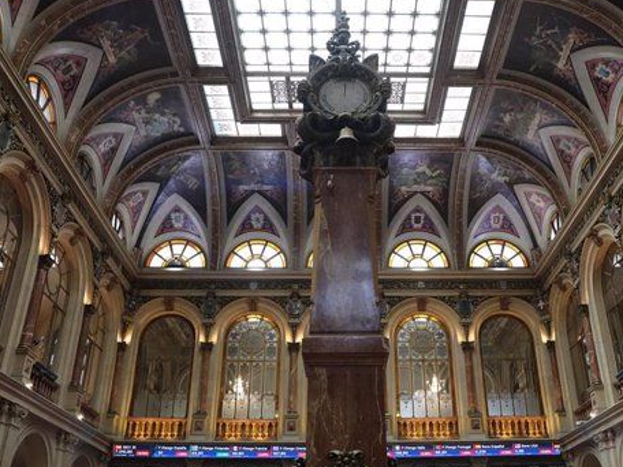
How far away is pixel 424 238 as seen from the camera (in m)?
25.1

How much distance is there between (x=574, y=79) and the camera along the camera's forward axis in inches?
693

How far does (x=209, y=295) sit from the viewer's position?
23.8 metres

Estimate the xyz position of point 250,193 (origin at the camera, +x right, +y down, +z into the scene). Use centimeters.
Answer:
(-242, -162, 2510)

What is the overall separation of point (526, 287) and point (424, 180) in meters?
5.70

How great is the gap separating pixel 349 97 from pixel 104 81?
13227 mm

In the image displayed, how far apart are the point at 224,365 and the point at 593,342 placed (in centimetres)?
1281

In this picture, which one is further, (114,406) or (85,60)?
(114,406)

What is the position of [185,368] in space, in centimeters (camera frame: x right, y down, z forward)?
(-469, 502, 2355)

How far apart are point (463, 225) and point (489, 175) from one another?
2.25 metres

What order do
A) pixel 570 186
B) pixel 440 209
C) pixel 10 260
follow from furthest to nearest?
pixel 440 209, pixel 570 186, pixel 10 260

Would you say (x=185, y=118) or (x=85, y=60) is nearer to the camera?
(x=85, y=60)

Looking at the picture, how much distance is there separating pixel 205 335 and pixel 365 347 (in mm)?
18277

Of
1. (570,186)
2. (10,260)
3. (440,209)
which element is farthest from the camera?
(440,209)

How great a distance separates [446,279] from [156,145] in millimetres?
11754

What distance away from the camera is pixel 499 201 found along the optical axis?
2413 centimetres

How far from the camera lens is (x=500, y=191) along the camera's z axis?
23818 millimetres

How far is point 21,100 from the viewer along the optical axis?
1482 centimetres

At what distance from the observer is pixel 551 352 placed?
21.9m

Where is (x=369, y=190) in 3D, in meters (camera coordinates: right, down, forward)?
(0.63, -0.47, 6.71)

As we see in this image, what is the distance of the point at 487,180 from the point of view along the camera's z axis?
23.6 meters

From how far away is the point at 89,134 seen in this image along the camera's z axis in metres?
19.3

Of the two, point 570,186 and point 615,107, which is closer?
point 615,107
